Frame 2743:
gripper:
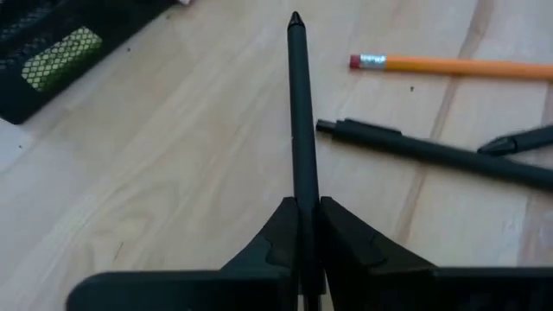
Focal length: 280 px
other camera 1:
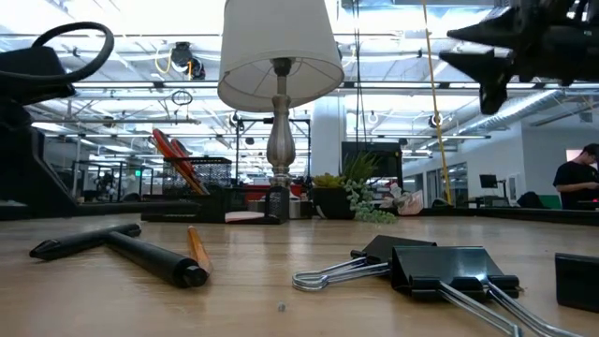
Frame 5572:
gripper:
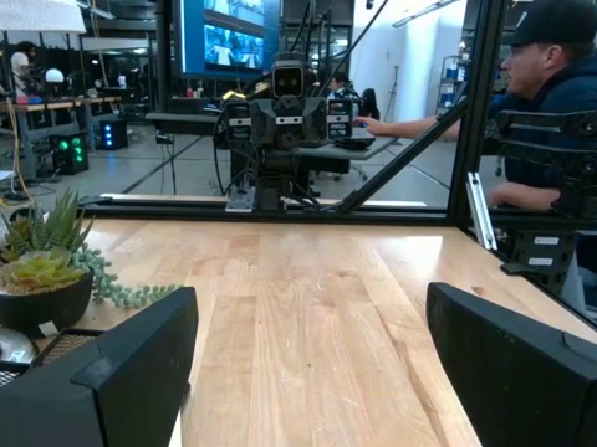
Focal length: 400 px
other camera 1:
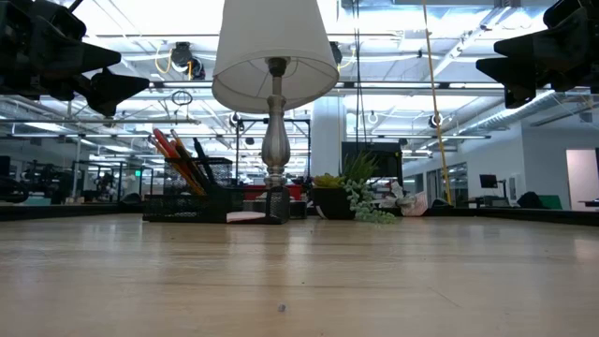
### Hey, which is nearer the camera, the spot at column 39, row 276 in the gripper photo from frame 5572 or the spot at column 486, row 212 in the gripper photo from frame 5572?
the spot at column 39, row 276 in the gripper photo from frame 5572

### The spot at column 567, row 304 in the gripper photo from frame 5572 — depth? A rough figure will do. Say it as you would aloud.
fifty-one centimetres

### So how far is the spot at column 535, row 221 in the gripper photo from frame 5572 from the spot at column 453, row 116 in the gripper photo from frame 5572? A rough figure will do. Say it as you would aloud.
twenty-seven centimetres

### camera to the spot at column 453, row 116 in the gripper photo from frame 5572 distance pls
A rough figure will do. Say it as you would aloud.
seventy-three centimetres

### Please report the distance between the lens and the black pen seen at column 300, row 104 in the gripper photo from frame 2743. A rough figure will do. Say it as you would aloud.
twelve centimetres

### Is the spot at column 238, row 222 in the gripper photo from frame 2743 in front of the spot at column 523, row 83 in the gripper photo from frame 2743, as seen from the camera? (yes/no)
yes

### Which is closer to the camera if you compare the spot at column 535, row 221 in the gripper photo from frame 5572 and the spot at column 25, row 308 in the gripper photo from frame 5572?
the spot at column 25, row 308 in the gripper photo from frame 5572

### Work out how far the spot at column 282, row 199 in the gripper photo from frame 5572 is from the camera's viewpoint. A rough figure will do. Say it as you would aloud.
eighty centimetres

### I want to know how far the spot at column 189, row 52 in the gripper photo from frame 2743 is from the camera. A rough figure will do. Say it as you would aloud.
eighteen centimetres

